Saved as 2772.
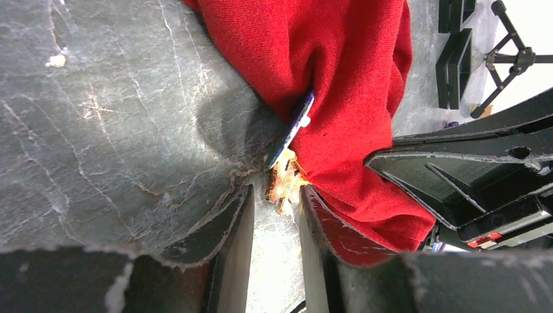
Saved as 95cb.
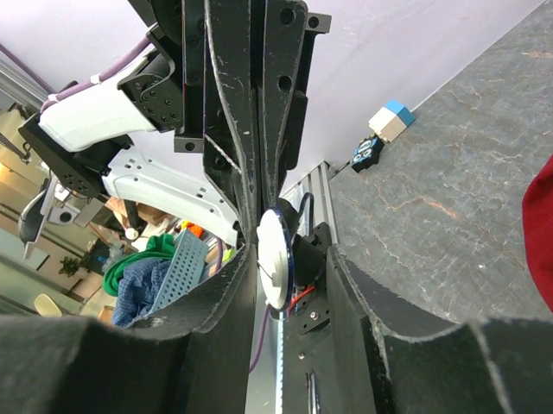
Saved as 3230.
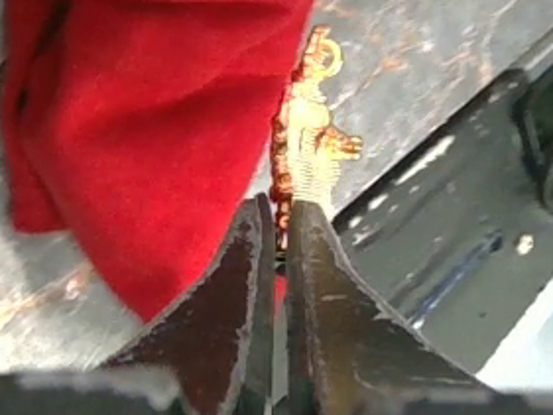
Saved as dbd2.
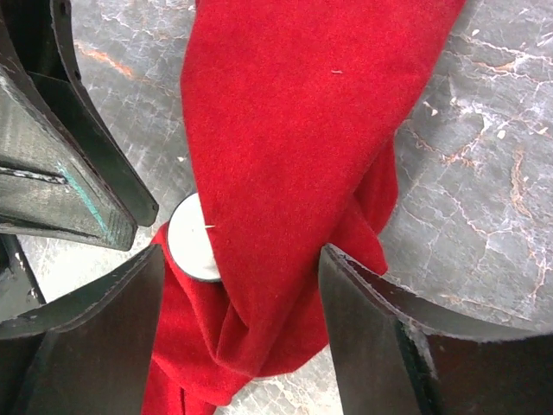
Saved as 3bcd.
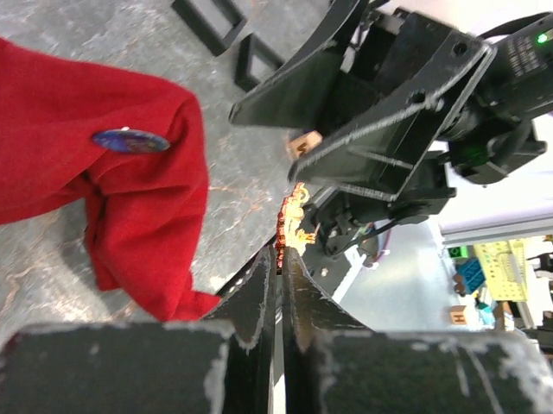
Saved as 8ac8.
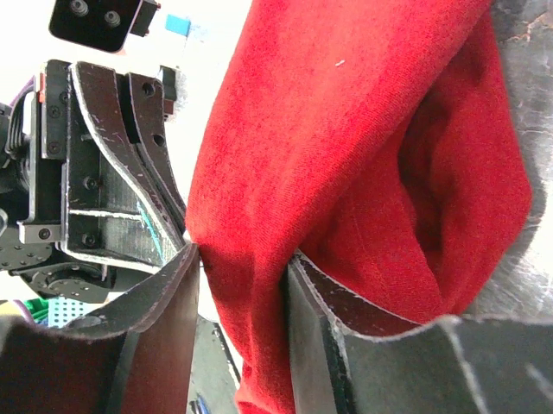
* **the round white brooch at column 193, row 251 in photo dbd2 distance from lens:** 16.6 cm
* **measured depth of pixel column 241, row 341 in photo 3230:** 8.8 cm
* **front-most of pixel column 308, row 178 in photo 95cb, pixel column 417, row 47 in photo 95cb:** Pixel column 417, row 47 in photo 95cb
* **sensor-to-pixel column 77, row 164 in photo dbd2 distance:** 13.9 cm
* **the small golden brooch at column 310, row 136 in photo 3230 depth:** 14.6 cm
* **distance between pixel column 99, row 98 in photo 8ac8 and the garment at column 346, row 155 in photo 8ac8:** 13.3 cm
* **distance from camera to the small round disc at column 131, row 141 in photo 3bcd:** 22.2 cm
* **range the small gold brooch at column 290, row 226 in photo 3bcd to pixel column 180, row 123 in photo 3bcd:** 13.2 cm
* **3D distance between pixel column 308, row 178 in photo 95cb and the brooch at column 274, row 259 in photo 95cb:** 66.8 cm
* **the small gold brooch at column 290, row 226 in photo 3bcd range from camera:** 15.3 cm
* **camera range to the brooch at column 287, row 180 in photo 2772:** 16.2 cm
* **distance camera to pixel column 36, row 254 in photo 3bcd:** 25.8 cm
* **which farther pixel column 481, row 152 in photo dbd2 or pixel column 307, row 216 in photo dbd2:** Pixel column 481, row 152 in photo dbd2
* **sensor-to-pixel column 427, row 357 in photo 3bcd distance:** 3.1 cm
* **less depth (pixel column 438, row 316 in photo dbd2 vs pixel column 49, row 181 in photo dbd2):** Pixel column 438, row 316 in photo dbd2
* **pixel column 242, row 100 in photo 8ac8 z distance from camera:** 13.4 cm
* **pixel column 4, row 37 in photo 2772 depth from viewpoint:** 7.6 cm
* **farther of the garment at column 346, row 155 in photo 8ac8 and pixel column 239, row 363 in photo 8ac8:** Pixel column 239, row 363 in photo 8ac8
